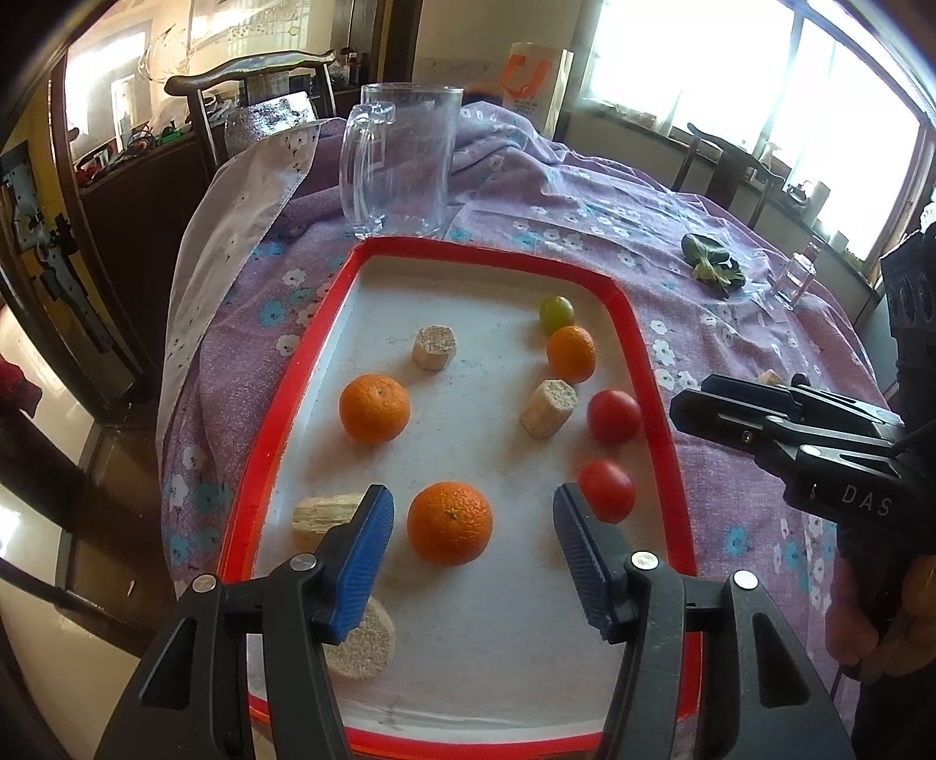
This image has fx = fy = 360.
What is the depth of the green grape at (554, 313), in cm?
26.0
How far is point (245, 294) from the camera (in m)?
0.24
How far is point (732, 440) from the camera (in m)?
0.11
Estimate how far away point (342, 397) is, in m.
0.16
